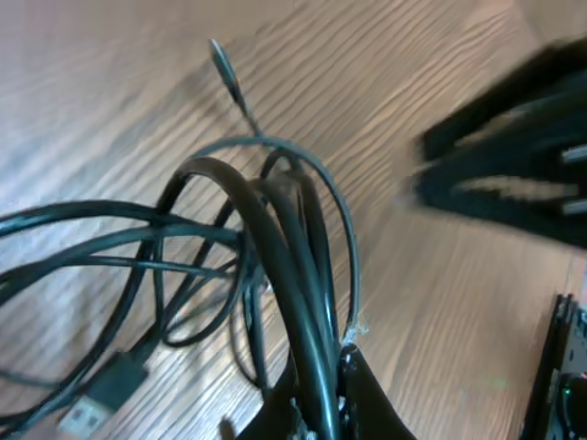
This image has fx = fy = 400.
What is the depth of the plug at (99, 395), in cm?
21.1
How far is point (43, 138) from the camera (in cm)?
22.0
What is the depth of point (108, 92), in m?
0.246
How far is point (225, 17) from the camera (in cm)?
31.3
